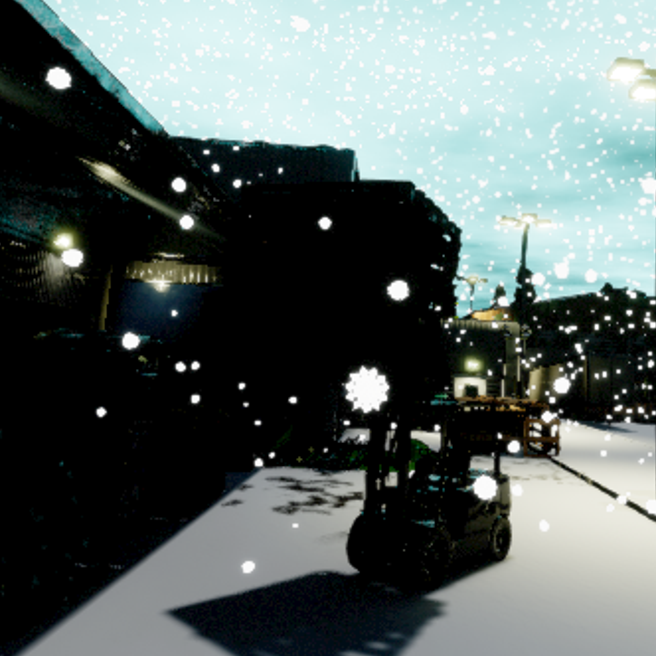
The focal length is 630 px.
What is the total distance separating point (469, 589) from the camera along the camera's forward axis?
7.90 meters

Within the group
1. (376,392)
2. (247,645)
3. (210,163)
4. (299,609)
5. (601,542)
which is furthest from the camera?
(210,163)

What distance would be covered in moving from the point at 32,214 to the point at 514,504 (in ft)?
45.2

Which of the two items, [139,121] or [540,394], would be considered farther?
[540,394]

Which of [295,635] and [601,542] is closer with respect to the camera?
[295,635]

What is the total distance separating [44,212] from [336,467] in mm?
10145

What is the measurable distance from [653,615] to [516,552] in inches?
105

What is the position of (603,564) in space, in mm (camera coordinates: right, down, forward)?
(4051, 3436, 8938)

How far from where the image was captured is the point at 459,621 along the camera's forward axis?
6.93 m

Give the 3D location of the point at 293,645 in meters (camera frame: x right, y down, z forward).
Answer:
(-0.26, 3.00, 6.44)

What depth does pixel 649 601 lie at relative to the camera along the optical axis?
24.4ft

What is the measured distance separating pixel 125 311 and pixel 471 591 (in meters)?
17.4

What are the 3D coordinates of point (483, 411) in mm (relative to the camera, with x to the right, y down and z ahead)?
(5648, 2969, 22232)

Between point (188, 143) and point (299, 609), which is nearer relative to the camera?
point (299, 609)

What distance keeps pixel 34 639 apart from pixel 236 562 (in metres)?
2.82

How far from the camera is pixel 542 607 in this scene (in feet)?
23.9

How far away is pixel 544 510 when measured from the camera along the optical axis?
12.4 meters

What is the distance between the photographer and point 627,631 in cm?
660

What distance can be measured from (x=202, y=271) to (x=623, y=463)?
1502 cm

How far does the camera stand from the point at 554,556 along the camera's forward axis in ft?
30.6

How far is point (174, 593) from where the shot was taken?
786cm

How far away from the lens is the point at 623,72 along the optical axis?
13.4 metres

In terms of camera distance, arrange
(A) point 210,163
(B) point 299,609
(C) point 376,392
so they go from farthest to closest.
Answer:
(A) point 210,163
(B) point 299,609
(C) point 376,392
